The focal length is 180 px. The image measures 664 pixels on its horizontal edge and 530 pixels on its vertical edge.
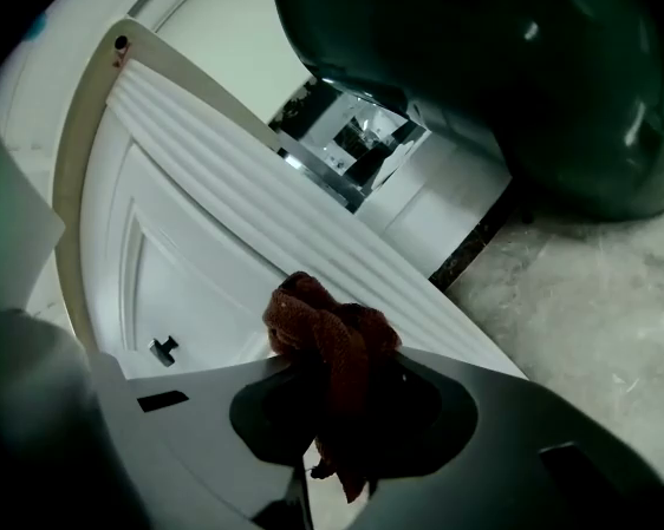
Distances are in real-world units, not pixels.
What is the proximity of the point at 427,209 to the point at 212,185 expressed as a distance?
0.555m

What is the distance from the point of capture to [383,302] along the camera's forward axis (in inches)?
4.16

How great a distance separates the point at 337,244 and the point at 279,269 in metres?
0.037

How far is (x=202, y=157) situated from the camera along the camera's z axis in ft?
0.277

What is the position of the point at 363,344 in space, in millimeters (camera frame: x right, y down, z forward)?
(15, 39, 83)

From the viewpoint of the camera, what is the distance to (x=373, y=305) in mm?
107

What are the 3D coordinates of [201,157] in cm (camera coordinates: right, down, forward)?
(-7.9, -6.2, 8.4)

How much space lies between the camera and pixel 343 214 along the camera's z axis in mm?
90

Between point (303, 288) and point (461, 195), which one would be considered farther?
point (461, 195)

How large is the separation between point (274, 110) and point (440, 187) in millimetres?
699

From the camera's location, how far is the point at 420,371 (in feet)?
0.221

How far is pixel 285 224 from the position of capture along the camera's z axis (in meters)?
0.094

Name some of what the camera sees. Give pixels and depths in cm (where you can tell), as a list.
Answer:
- cloth (330, 341): 8.4 cm
- dark green bin (536, 77)

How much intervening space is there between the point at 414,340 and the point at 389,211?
1.526ft

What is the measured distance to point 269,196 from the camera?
9.0 cm

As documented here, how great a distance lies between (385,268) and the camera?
98mm

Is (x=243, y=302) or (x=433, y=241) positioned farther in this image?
(x=433, y=241)

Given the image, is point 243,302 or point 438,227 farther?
point 438,227
